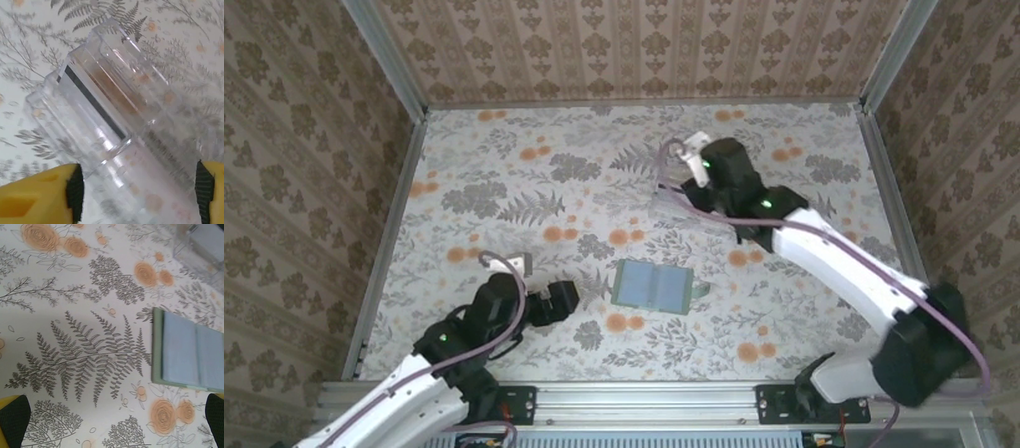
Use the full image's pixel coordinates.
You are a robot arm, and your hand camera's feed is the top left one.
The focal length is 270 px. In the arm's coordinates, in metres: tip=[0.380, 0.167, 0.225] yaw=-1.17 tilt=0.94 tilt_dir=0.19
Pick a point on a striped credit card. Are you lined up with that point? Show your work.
Striped credit card: pixel (95, 104)
Going straight down, the gripper lands at: (82, 198)
Error right in the picture: about -0.001 m
Error up in the picture: about 0.077 m
Picture right, in the arm's axes = (cos(yaw), sin(yaw)) = (cos(-1.17), sin(-1.17)) = (0.390, -0.921)
Picture up, in the arm's axes = (-sin(yaw), cos(yaw)) = (0.921, 0.390)
Move = error right * picture right + error up * picture up = -0.001 * (0.390, -0.921) + 0.077 * (0.921, 0.390) = (0.071, 0.031) m
Goal = tip + move = (0.380, 0.167) + (0.071, 0.031) = (0.451, 0.198) m
Distance to move = sqrt(0.071^2 + 0.031^2) = 0.077 m
Lined up (within 0.02 m)? 0.077 >= 0.02, so no
